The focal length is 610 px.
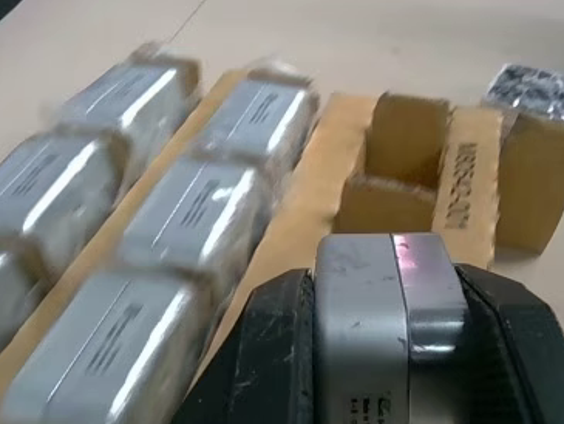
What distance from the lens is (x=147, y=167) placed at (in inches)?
7.27

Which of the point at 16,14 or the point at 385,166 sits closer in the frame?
the point at 385,166

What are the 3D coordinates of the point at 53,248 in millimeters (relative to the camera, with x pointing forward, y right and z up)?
(146, -53, -9)

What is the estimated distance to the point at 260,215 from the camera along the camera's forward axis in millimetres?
153

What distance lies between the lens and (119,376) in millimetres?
108

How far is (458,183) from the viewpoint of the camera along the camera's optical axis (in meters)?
0.170

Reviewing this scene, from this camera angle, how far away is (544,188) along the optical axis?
0.623ft

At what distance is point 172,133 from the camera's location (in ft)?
0.657

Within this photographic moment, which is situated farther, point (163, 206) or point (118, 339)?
point (163, 206)

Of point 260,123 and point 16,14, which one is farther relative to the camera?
point 16,14

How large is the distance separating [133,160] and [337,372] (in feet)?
0.385

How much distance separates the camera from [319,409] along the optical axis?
0.267 ft

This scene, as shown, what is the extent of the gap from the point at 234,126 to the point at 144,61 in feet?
0.206

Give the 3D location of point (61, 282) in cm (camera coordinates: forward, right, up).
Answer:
(14.3, -5.1, -1.6)

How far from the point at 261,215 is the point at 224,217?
0.012 metres

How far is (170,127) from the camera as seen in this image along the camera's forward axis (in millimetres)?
201

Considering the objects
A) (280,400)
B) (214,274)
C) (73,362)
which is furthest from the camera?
(214,274)

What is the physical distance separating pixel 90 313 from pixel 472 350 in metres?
0.074

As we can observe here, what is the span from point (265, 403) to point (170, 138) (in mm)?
144

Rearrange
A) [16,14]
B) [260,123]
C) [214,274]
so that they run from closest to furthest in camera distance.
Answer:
[214,274], [260,123], [16,14]

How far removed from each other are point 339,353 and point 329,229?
0.076 m

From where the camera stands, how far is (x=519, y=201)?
0.193 meters

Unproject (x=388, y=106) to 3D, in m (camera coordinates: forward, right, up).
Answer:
(0.199, 0.035, 0.035)
